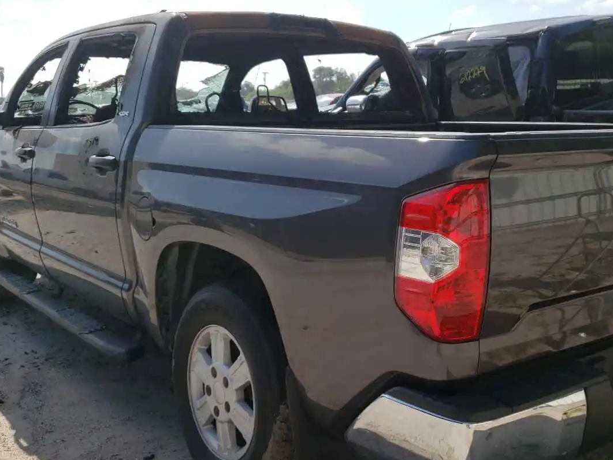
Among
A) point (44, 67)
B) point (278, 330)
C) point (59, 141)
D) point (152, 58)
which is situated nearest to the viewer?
point (278, 330)

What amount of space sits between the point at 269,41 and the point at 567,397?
2494mm

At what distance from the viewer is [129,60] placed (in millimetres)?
3566

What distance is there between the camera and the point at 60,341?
4.97 meters

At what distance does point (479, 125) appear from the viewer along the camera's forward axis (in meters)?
3.80

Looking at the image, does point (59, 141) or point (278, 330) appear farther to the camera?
point (59, 141)

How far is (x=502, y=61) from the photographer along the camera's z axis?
5.85 m

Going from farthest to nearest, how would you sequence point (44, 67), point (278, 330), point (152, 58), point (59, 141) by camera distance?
point (44, 67)
point (59, 141)
point (152, 58)
point (278, 330)

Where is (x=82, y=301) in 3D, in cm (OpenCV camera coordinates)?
(-128, 41, 429)

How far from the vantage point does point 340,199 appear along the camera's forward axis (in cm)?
211

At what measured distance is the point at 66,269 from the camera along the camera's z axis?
4.07 metres

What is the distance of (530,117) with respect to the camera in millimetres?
5639

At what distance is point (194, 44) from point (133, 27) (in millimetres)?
362

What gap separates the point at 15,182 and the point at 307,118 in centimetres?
196

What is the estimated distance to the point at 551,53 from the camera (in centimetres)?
566

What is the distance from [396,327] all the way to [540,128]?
1.72 m

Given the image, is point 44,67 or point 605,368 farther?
point 44,67

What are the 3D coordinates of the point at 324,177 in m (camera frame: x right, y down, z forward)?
(0.06, -0.16, 2.18)

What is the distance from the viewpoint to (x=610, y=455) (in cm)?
304

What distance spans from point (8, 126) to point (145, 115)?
6.20ft

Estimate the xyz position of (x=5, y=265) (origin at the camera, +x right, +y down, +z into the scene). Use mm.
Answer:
(-2273, 269, 5695)

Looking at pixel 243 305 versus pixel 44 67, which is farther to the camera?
pixel 44 67

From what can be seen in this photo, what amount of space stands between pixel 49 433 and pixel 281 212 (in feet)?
6.71
